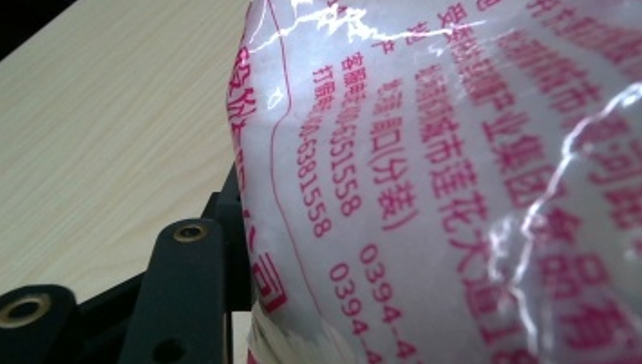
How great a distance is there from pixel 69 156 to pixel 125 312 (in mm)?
226

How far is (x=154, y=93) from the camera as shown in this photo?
0.259 m

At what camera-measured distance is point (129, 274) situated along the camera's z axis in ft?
0.609

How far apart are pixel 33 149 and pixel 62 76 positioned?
8.0 cm

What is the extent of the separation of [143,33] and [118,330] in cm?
30.2

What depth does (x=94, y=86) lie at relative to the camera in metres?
0.295

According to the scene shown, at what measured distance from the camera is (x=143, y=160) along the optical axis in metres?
0.227

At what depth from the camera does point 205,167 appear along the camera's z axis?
20.5cm

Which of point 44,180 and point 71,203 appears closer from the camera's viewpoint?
point 71,203

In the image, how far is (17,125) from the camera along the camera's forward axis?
30.5cm

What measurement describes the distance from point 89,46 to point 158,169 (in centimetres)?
19.9

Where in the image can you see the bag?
[476, 180]

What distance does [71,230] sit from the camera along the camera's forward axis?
0.708ft

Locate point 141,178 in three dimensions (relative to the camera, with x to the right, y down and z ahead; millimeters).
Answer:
(-101, -2, 218)

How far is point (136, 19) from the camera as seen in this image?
331 millimetres

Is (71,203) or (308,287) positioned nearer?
(308,287)

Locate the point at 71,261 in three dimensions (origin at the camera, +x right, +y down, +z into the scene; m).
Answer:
(-0.132, 0.042, 0.203)

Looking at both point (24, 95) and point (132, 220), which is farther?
point (24, 95)
